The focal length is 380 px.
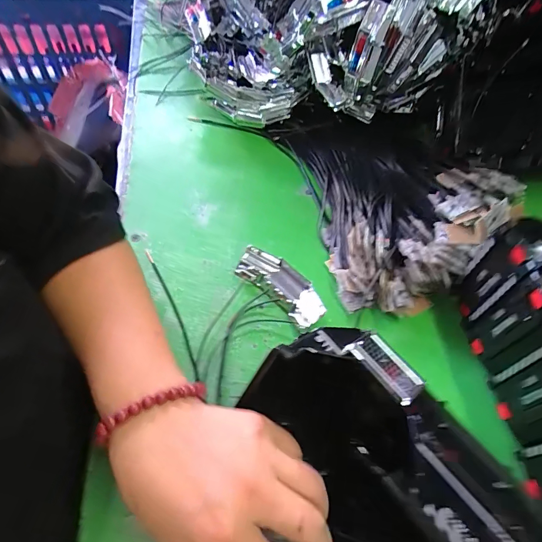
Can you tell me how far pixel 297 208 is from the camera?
45.2 cm

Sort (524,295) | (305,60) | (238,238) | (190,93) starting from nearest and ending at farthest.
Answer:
(524,295), (238,238), (305,60), (190,93)

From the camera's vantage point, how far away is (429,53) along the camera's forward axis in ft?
1.371

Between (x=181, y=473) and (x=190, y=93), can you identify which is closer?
(x=181, y=473)

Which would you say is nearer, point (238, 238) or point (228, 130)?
point (238, 238)

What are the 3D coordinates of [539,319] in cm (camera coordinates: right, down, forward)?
(19.4, 3.5, 27.1)

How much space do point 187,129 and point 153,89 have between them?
0.102 meters

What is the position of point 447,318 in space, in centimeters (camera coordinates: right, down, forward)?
(17.5, 4.7, 37.4)

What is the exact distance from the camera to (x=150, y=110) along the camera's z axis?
53.5cm

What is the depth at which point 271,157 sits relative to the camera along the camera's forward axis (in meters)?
0.501

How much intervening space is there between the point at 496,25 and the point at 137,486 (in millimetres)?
562

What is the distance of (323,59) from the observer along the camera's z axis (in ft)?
1.535

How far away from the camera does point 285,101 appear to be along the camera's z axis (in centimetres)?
50.6

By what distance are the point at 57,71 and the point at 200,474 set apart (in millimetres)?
1029

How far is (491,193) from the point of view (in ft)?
1.358

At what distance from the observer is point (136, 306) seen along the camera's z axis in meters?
0.280

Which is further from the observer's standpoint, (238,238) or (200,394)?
(238,238)

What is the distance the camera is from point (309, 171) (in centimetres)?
48.4

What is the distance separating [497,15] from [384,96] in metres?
0.139

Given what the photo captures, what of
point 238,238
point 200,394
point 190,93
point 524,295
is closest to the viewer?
point 200,394

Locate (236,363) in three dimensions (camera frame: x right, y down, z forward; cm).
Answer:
(-3.0, 8.2, 33.7)

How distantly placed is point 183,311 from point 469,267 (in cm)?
26.7

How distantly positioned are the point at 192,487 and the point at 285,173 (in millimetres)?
379
